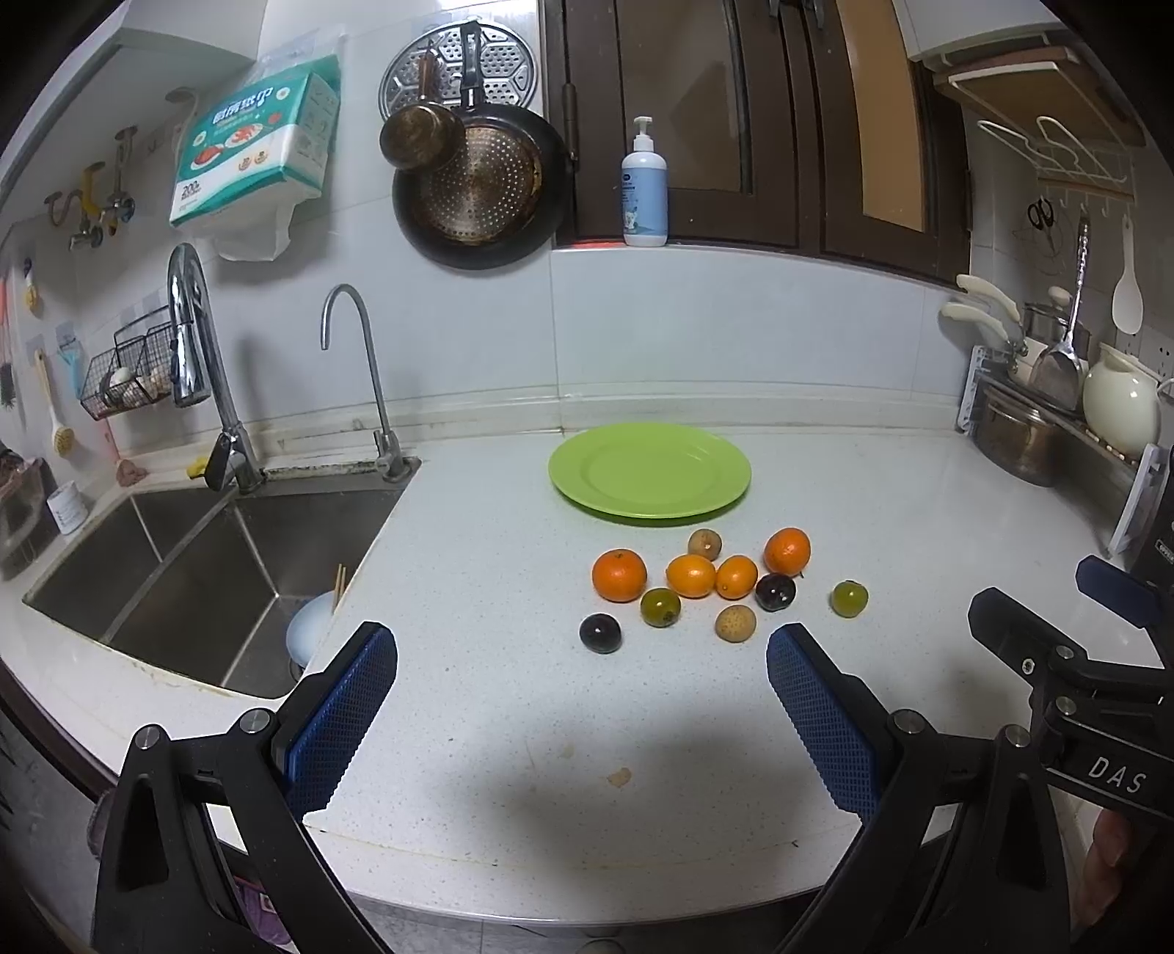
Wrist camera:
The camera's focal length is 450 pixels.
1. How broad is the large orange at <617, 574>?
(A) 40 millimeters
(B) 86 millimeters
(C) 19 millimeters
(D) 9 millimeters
A
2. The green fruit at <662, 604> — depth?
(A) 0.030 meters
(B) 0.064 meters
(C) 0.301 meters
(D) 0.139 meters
C
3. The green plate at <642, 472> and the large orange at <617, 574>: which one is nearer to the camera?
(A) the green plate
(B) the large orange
B
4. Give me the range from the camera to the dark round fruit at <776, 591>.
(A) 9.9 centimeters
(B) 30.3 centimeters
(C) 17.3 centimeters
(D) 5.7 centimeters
B
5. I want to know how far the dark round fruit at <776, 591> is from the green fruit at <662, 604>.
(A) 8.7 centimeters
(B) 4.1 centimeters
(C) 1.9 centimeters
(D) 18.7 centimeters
A
